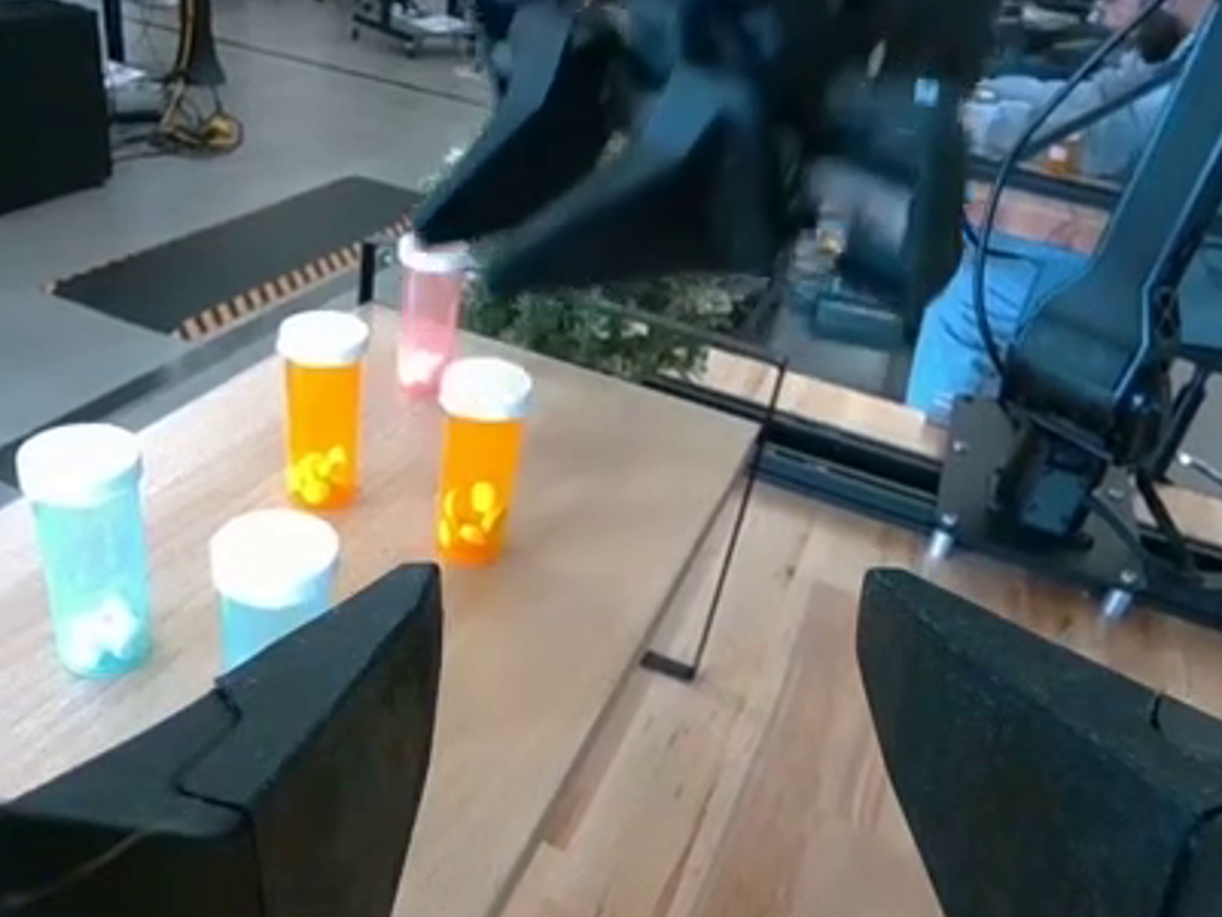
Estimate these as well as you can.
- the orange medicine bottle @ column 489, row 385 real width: 2 centimetres
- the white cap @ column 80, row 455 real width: 3 centimetres
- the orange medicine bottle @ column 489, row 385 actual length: 7 centimetres
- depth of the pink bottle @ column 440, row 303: 39 centimetres
